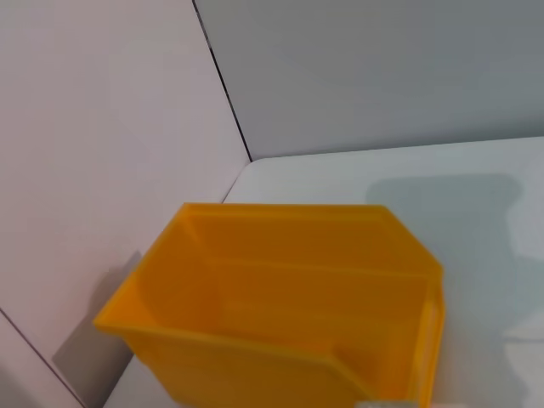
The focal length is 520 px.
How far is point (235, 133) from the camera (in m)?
0.697
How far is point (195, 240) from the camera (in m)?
0.455
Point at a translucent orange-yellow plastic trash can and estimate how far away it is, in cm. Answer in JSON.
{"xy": [256, 306], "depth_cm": 48.8}
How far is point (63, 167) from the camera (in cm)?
44.1
